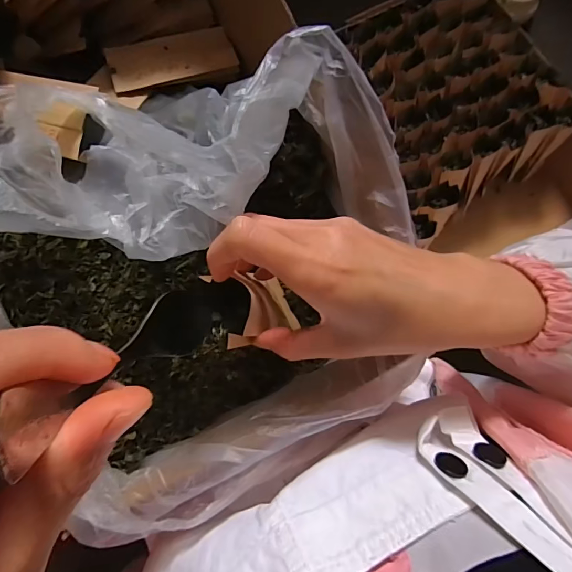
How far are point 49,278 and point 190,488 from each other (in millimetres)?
171

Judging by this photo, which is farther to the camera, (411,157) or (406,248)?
(411,157)

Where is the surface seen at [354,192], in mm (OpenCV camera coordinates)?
(44, -61, 264)

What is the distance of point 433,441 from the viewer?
0.824ft

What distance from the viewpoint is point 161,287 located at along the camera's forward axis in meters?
0.321

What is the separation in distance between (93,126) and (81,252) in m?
0.090

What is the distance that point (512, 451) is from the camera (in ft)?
0.734

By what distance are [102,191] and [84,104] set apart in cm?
10.3

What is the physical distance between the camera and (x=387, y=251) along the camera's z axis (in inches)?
8.11

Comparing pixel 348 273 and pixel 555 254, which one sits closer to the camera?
pixel 348 273

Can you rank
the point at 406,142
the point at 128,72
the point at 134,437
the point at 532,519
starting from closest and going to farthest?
the point at 532,519 → the point at 134,437 → the point at 128,72 → the point at 406,142

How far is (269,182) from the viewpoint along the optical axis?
0.971 ft

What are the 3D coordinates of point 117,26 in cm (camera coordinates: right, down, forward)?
(-15.1, -23.2, 35.0)

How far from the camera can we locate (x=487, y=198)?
1.926 feet

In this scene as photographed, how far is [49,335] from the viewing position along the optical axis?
0.095m

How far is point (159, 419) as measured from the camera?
0.966 feet

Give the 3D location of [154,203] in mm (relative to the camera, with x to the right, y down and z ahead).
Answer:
(-70, -44, 209)

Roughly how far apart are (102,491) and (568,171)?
64.5 centimetres

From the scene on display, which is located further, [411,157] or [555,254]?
[411,157]

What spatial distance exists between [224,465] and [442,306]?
15.2 centimetres

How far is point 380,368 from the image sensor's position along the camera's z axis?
26.3cm

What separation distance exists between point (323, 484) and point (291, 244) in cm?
14.3

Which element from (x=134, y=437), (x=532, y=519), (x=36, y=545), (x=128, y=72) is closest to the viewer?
(x=36, y=545)
